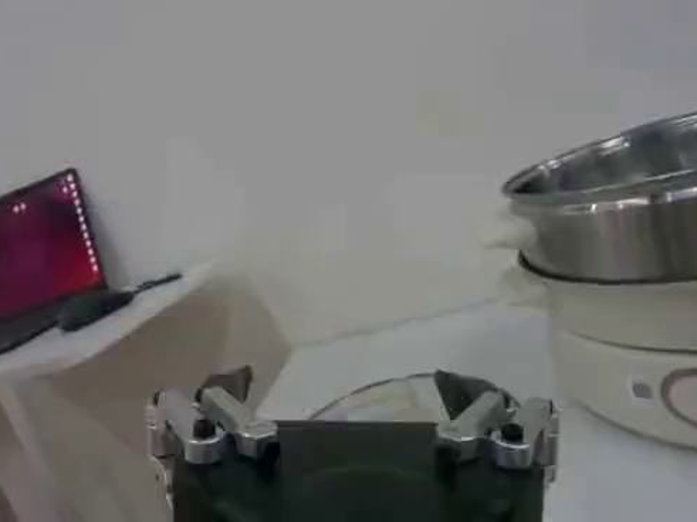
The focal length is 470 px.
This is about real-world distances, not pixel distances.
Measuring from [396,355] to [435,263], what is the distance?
171mm

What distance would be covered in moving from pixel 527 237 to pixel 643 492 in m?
0.207

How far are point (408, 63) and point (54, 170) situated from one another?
0.686 meters

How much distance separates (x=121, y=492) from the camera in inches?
41.94

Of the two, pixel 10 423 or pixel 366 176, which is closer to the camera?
pixel 366 176

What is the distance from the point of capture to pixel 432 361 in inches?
25.89

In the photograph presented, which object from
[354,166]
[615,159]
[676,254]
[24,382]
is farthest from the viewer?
[24,382]

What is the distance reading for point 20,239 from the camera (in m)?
0.883

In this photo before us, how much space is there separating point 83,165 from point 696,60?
977 mm

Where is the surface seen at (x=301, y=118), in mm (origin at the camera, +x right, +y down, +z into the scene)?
(-77, -231, 757)

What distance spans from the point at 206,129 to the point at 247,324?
36.1 centimetres

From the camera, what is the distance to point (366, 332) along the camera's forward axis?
83.1 cm

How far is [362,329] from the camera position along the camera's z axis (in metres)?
0.838

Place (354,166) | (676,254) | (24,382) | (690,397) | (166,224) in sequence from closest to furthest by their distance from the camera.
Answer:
(676,254)
(690,397)
(354,166)
(166,224)
(24,382)

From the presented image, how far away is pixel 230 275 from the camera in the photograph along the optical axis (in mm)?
858

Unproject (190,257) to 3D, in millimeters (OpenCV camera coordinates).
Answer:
(-296, -7, 862)

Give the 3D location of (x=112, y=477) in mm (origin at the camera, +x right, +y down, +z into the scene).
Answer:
(-551, 506, 1056)

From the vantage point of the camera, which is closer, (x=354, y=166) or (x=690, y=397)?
(x=690, y=397)

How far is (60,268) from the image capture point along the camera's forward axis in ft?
2.860

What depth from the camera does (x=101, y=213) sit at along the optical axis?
0.872 meters

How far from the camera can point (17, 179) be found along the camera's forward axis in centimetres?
88.6

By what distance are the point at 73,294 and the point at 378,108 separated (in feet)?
2.185

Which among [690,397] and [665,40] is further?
[665,40]
